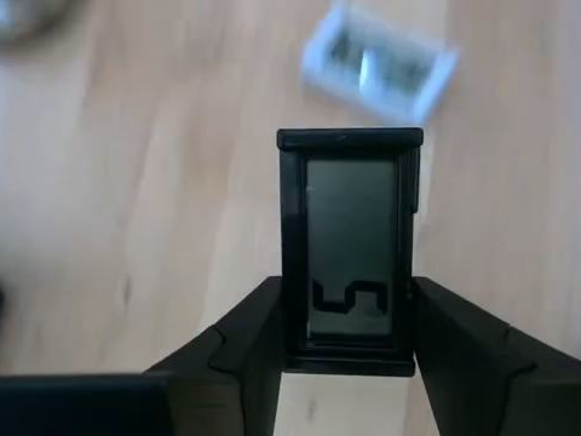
distance the grey screen at (350, 242) to pixel (516, 24) = 15.7 cm
the grey screen at (350, 242) depth (from camera) = 9.3 cm
measured depth of pixel (453, 260) = 15.9 cm
measured depth of pixel (299, 346) = 9.6 cm
Distance (pixel (471, 206), pixel (453, 260)) = 2.5 cm
front-most of pixel (401, 309), pixel (471, 206) = pixel (401, 309)
